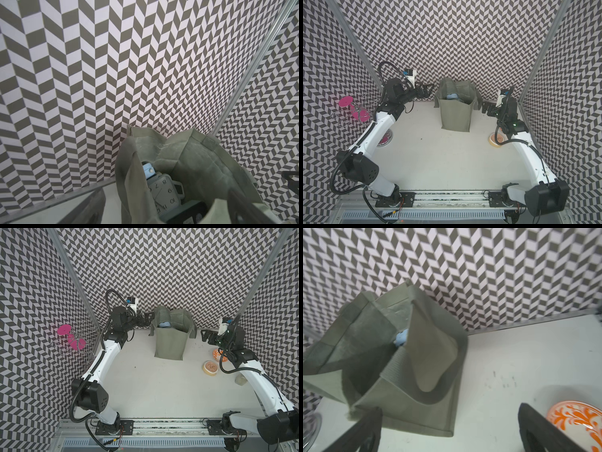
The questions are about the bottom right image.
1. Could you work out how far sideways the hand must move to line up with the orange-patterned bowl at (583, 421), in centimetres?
29.9 cm right
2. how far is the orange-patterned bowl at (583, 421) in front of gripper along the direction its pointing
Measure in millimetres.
109 mm
